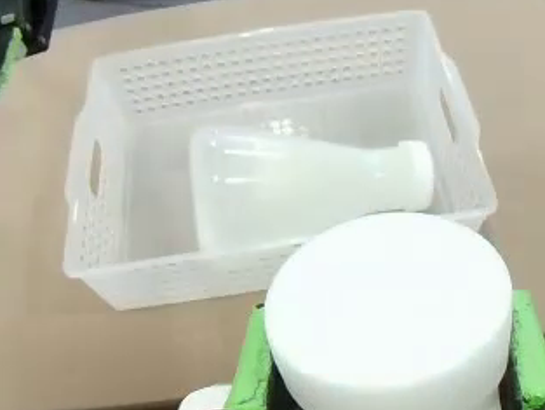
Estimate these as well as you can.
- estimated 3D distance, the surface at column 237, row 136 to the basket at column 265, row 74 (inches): 5
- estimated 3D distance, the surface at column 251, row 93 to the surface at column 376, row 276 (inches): 17
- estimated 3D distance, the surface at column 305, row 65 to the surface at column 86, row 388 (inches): 12
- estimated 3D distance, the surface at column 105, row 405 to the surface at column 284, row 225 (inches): 7
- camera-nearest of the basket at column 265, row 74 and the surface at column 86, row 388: surface at column 86, row 388
